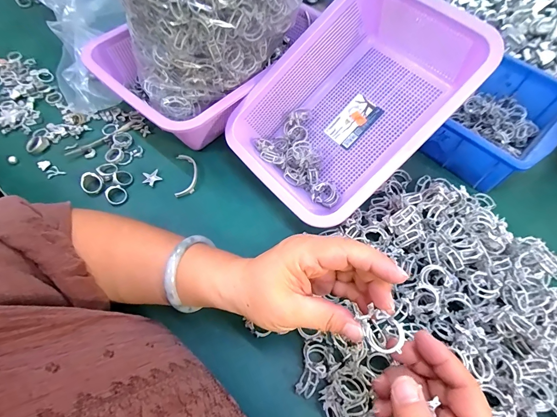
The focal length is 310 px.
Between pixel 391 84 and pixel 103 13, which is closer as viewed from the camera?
pixel 391 84

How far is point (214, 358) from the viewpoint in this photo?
0.306 meters

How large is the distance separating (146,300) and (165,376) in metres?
0.094

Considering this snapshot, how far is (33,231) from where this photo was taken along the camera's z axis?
0.234 m

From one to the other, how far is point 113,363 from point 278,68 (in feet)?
1.107

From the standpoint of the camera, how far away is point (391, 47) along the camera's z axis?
394 millimetres

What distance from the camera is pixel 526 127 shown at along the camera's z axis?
41.2cm

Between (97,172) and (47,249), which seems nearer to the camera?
(47,249)

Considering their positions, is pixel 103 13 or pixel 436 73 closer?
pixel 436 73

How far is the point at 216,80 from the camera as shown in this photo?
36.5 cm

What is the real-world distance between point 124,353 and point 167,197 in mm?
210

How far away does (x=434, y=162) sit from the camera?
41.7 cm

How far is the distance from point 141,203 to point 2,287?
0.195m

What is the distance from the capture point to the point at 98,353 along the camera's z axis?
19.8 centimetres

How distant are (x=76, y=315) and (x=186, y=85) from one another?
0.271m

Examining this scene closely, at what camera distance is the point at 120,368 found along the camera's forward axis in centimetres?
19.8

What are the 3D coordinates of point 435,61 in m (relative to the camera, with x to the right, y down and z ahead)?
(0.185, -0.173, 0.360)

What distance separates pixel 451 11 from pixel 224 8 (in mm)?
241

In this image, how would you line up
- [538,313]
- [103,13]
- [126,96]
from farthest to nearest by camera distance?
1. [103,13]
2. [126,96]
3. [538,313]

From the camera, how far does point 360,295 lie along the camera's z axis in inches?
9.22

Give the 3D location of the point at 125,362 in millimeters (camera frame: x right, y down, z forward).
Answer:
(-101, 101, 204)

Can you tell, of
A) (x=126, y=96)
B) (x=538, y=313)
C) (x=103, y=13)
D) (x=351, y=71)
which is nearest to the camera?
(x=538, y=313)

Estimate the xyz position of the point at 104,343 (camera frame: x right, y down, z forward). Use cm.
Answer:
(-11.8, 9.2, 20.9)
